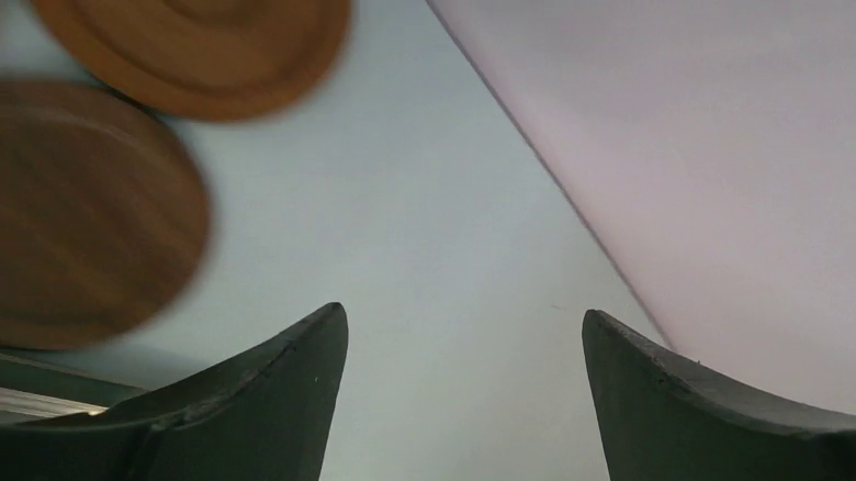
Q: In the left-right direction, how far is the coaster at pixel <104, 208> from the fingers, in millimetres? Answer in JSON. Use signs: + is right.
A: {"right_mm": -123}
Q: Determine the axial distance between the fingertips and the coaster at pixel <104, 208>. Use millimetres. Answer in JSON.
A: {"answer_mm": 37}
